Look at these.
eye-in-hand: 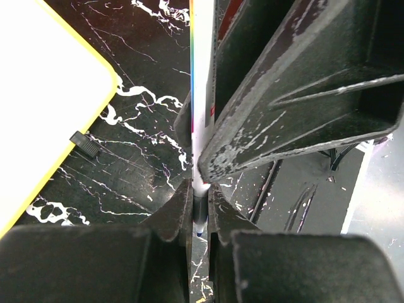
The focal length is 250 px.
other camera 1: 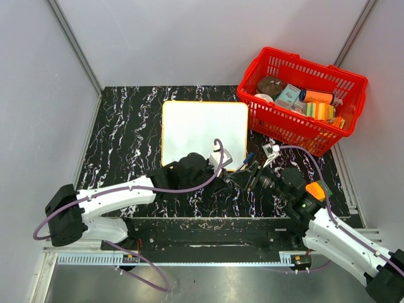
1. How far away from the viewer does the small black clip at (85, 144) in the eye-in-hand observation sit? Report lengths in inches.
It's about 10.2in away.
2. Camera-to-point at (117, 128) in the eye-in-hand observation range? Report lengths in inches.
The point at (117, 128) in the eye-in-hand observation sits about 11.8in away.
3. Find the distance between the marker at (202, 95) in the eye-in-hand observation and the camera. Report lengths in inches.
Roughly 3.9in.
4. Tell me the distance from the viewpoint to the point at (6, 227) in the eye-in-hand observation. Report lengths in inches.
It's 9.1in away.
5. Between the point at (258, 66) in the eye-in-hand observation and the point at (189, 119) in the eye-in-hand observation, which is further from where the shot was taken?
That's the point at (189, 119) in the eye-in-hand observation.
